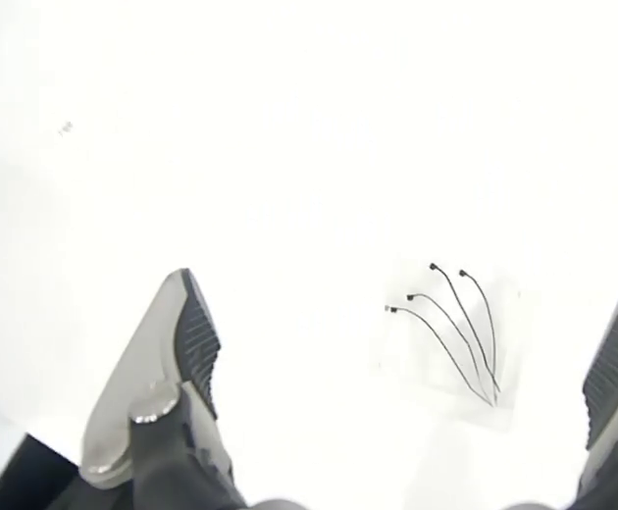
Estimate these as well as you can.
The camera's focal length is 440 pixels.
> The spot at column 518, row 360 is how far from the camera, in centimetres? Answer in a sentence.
Seen from the camera, the spot at column 518, row 360 lies at a depth of 27.6 cm.
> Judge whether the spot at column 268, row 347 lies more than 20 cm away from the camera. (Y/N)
Y
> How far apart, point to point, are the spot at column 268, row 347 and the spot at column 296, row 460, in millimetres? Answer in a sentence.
As the crow flies, the spot at column 268, row 347 to the spot at column 296, row 460 is 82 mm.
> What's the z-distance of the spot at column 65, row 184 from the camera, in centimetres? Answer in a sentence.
Measured from the camera, the spot at column 65, row 184 is 38.3 cm away.
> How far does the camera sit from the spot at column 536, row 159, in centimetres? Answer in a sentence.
In camera coordinates, the spot at column 536, row 159 has a depth of 27.6 cm.
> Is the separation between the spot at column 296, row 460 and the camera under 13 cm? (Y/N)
N
